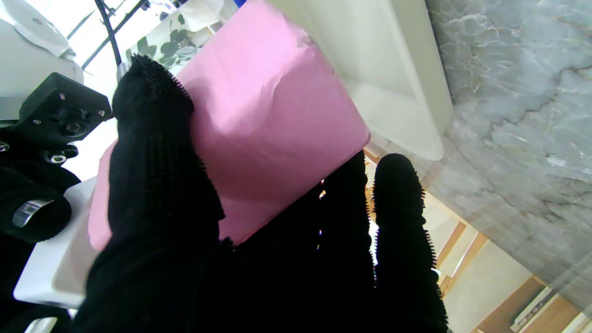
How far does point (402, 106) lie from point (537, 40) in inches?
5.55

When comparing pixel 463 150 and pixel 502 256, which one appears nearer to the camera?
pixel 463 150

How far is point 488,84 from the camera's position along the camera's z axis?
17.4cm

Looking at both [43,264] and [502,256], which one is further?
[502,256]

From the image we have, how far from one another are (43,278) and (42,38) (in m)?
0.22

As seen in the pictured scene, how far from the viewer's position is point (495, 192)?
27.1 centimetres

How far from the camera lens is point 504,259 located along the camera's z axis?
0.37 meters

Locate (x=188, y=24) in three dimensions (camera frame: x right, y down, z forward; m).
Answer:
(-0.401, -0.574, 0.995)

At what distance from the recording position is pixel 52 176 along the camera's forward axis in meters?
0.18

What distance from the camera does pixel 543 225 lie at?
24.4cm

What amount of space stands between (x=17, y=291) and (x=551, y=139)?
0.994 feet

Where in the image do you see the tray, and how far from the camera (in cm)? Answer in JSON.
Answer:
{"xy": [392, 88], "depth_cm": 27.4}

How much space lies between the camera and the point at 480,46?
0.514 ft

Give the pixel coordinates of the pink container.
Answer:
(268, 133)

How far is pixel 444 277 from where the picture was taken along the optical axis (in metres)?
0.37

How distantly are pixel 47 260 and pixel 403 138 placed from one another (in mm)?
272

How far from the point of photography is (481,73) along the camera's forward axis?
172 millimetres

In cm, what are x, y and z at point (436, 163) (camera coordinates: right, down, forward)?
(19.6, -0.9, 33.6)
